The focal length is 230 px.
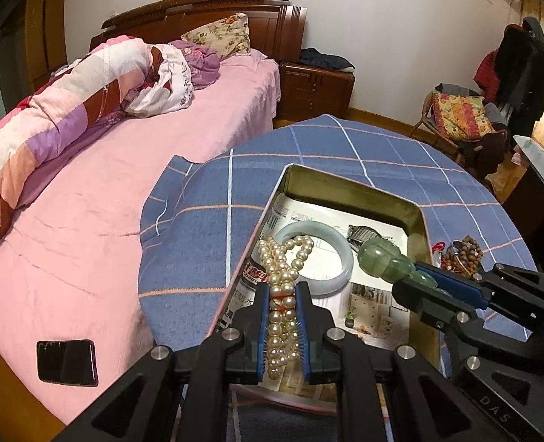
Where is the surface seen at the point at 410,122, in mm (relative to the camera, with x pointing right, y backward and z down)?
(1328, -1812, -976)

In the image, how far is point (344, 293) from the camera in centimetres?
18.4

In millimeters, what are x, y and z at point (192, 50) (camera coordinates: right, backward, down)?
(-392, -852, -825)

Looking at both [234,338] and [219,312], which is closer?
[234,338]

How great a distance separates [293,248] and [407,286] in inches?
3.04

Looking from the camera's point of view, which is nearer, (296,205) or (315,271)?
(315,271)

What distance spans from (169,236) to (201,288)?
0.070 m

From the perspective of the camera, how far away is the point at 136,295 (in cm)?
30.5

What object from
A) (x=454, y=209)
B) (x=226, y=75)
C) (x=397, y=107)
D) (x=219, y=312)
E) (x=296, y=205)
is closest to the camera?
(x=219, y=312)

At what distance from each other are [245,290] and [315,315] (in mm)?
91

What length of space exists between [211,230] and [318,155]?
0.597ft

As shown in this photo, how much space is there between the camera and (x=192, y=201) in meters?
0.238

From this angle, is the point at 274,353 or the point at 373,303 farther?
the point at 373,303

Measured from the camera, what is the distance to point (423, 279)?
11.4 centimetres

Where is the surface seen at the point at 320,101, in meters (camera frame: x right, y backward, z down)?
(0.343, -1.502, -0.871)

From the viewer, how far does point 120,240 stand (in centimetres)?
36.5

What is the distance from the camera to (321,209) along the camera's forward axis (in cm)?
24.6

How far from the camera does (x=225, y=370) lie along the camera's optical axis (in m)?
0.063

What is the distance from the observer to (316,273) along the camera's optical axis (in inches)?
7.67

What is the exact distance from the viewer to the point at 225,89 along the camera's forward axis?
91.2cm

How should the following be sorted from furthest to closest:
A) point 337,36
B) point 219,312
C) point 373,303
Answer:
point 337,36, point 373,303, point 219,312

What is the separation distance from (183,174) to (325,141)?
0.947 ft

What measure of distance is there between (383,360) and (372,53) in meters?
2.147
